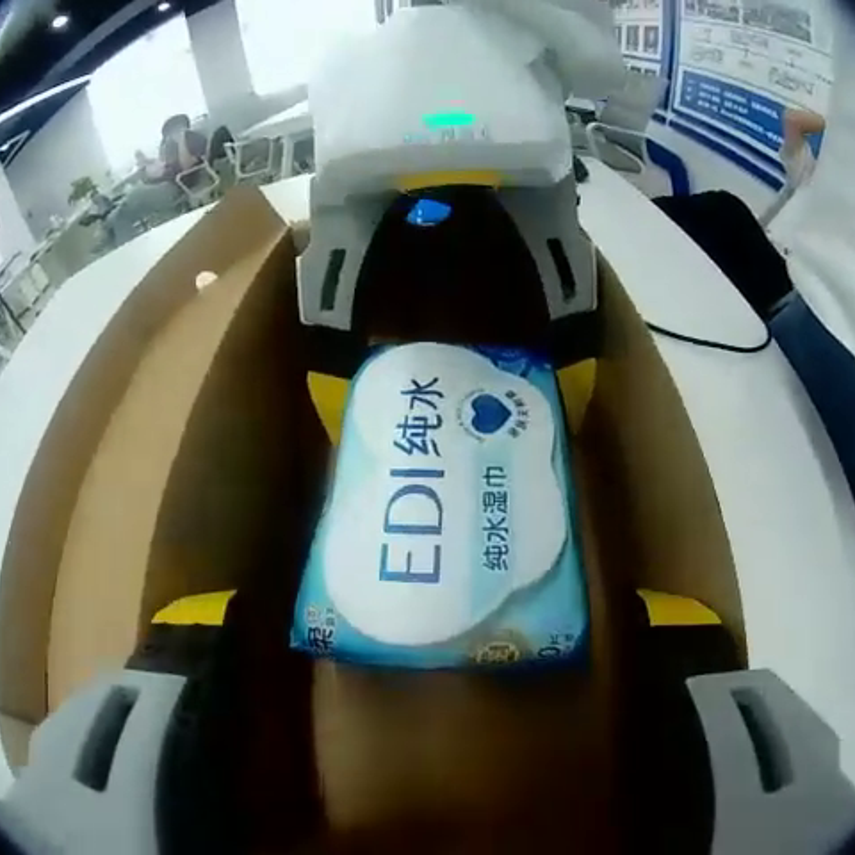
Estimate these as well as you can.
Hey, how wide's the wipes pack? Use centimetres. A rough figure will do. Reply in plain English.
The breadth of the wipes pack is about 8 centimeters.
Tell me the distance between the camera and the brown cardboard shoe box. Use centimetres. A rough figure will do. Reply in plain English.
In this image, the depth of the brown cardboard shoe box is roughly 10 centimeters.
